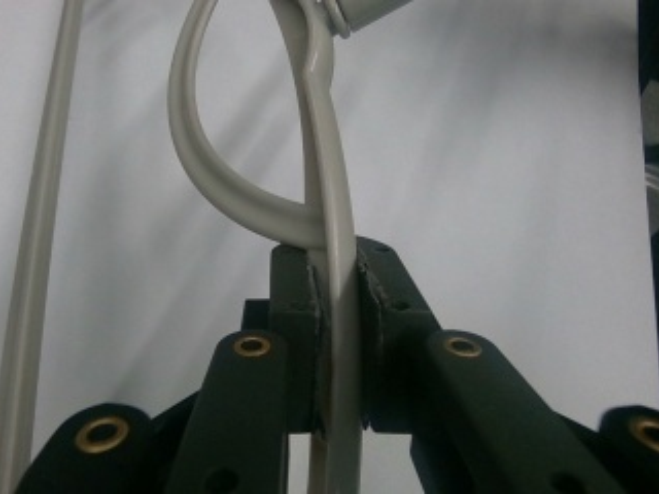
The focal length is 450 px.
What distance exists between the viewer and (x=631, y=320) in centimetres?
21.0

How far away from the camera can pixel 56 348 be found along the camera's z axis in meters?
0.144

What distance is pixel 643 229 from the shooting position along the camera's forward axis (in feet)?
0.792

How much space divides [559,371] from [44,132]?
238 millimetres

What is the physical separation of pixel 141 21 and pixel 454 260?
0.673ft

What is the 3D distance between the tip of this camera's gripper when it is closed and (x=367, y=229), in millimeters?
89

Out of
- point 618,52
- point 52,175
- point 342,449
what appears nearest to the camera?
point 342,449

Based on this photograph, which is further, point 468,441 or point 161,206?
point 161,206

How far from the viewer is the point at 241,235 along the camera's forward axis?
0.183m

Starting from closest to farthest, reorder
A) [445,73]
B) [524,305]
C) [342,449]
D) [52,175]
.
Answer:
1. [342,449]
2. [52,175]
3. [524,305]
4. [445,73]

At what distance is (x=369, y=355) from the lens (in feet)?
0.263

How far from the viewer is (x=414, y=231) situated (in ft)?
0.673

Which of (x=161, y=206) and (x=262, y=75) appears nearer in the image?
(x=161, y=206)

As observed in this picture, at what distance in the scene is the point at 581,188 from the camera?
246 mm

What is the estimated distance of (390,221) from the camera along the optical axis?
20.4cm

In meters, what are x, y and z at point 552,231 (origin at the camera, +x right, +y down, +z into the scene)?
(0.107, -0.007, 0.226)

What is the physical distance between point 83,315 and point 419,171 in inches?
6.39

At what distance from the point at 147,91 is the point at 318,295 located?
173 mm

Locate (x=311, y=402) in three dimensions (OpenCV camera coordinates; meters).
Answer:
(-0.003, 0.027, 0.077)

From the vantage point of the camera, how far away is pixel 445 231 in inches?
8.25

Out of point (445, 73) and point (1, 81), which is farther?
point (445, 73)

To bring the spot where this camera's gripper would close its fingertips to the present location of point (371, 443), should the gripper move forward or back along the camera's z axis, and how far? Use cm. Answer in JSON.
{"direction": "forward", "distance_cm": 4.1}

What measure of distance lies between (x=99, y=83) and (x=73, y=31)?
38 millimetres

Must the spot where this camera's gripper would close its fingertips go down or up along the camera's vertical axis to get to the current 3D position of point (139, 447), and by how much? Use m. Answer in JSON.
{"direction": "down", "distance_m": 0.018}

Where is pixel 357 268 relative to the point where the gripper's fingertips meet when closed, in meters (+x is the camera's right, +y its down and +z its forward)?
(0.005, -0.002, -0.021)

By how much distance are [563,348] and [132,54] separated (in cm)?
24.4

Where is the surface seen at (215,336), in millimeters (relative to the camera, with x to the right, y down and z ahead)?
(-42, 33, 159)
